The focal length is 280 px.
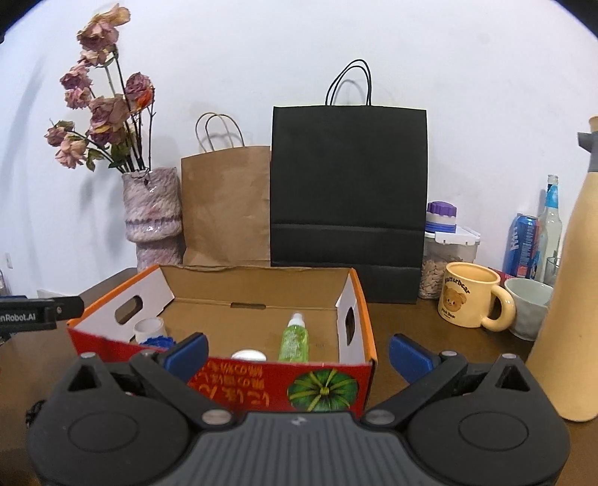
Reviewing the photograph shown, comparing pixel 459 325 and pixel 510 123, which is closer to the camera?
pixel 459 325

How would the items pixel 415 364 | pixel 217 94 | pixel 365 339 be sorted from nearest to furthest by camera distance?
pixel 415 364 → pixel 365 339 → pixel 217 94

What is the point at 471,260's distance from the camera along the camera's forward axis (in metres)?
0.434

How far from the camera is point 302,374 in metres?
0.212

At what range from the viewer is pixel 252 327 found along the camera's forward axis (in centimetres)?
39.9

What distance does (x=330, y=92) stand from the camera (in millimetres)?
478

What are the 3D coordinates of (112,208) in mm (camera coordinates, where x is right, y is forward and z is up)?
(-542, 655, 178)

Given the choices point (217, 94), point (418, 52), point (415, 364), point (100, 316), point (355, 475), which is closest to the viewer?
point (355, 475)

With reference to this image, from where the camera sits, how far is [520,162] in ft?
1.453

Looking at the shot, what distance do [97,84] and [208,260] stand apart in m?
0.689

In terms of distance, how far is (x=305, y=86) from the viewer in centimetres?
48.1

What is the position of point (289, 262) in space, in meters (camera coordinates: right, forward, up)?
(-0.019, 0.484, 0.013)

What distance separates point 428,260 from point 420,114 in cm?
25.1

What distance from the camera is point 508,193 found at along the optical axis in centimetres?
47.4

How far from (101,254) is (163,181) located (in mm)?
427

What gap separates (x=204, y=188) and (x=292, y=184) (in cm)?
20.5

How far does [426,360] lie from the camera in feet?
0.310

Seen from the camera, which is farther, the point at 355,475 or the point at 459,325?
the point at 459,325

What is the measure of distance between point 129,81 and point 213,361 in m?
0.497

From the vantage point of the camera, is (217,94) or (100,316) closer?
(100,316)

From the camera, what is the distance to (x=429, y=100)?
0.447 m

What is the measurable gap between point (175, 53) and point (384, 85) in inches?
20.11

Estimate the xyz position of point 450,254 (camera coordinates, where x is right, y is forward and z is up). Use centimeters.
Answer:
(26.2, 43.5, 2.7)
